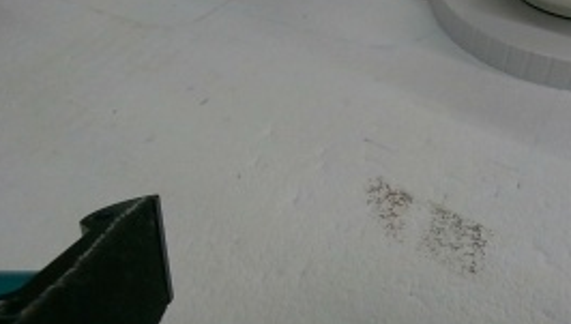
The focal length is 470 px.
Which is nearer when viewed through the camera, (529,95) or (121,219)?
(121,219)

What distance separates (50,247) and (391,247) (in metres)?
0.129

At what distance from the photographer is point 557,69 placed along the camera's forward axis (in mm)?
203

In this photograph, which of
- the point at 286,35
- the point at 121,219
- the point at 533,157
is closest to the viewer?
the point at 121,219

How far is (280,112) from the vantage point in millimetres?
222

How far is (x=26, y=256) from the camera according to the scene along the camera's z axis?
0.607ft

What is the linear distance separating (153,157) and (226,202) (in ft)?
0.151

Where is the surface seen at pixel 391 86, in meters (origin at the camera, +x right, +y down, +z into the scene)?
(0.052, -0.036, 0.224)

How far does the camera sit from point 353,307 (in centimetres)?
14.8

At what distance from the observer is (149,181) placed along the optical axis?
20.3cm

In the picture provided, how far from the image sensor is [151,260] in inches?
3.40

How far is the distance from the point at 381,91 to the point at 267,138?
5.9 cm

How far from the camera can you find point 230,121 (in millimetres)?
223

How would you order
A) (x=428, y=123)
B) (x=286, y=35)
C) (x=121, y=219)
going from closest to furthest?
(x=121, y=219) < (x=428, y=123) < (x=286, y=35)

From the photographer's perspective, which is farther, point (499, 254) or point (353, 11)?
point (353, 11)

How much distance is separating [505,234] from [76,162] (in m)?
0.183

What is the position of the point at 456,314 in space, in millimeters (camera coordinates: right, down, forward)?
(54, 48, 140)

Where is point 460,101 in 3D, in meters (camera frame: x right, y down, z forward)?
(0.081, -0.028, 0.209)

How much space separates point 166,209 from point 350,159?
3.03 inches

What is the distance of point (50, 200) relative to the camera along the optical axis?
0.204 metres

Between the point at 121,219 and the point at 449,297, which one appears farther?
the point at 449,297

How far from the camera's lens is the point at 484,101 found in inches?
8.14

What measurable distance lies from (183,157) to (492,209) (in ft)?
0.427
